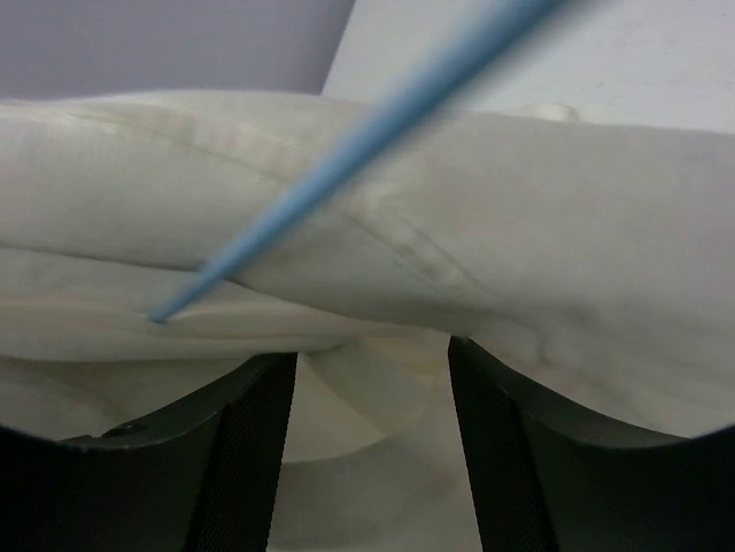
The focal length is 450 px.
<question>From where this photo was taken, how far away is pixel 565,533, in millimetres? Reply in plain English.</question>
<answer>From the lens, pixel 565,533 is about 63 millimetres away.</answer>
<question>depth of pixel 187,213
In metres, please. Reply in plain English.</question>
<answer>The z-distance from the camera to pixel 187,213 is 0.109 metres.</answer>
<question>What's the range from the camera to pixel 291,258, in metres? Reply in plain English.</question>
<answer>The range from the camera to pixel 291,258 is 0.120 metres.</answer>
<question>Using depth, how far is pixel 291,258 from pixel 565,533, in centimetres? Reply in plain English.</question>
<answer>A string stretched from pixel 291,258 to pixel 565,533 would measure 8.6 centimetres.</answer>
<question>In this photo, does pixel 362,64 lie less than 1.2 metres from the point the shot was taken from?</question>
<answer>yes</answer>
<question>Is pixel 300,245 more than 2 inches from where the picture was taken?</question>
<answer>yes</answer>
